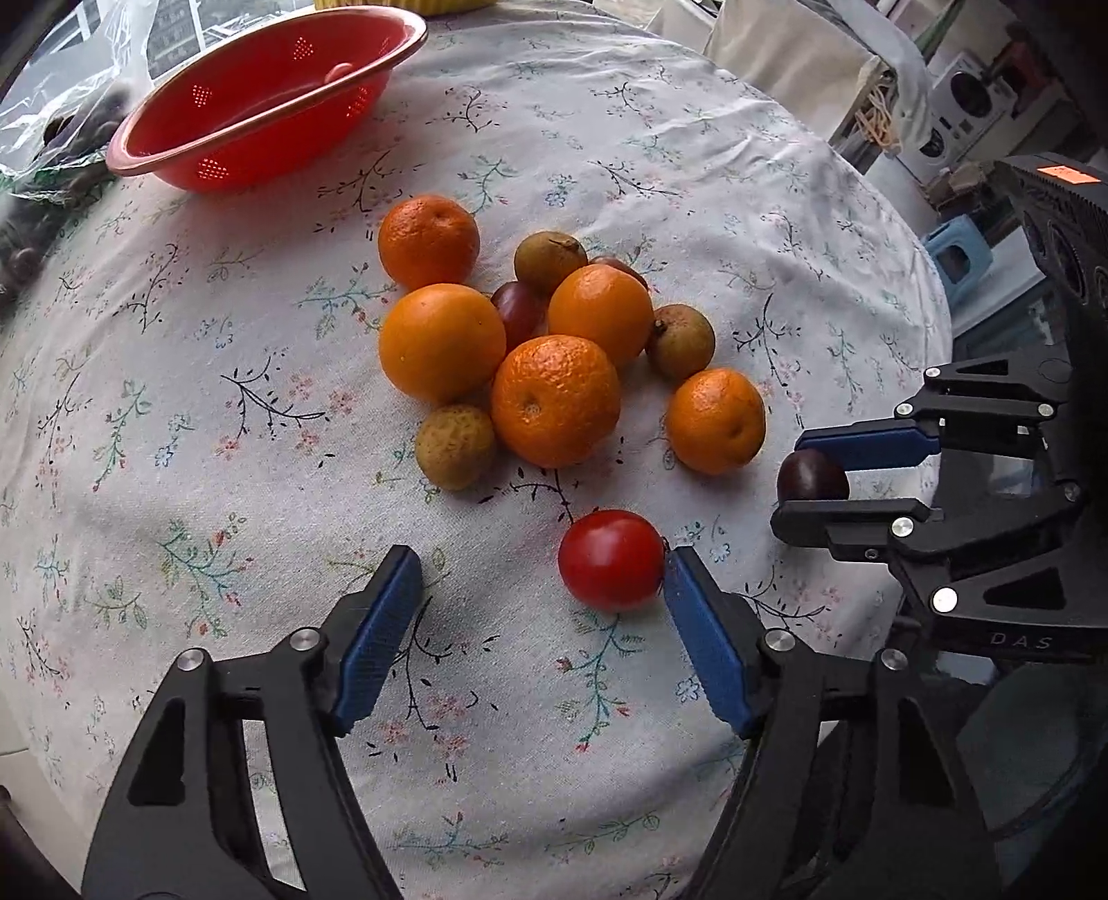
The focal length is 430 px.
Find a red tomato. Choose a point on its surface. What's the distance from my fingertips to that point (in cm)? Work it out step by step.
Where the fingertips would meet: pixel (539, 555), depth ≈ 13.1 cm
Red tomato: pixel (611, 558), depth ≈ 11.5 cm
Ahead = object depth − fingertip depth = 11.5 − 13.1 = -1.6 cm
Right of the fingertips ≈ 2.0 cm
Down from the fingertips ≈ -0.3 cm
Distance = √(ahead² + right² + down²) = √((-1.6)² + 2.0² + (-0.3)²) = 2.6 cm
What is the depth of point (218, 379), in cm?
13.1
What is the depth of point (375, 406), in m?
0.140
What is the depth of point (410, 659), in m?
0.117
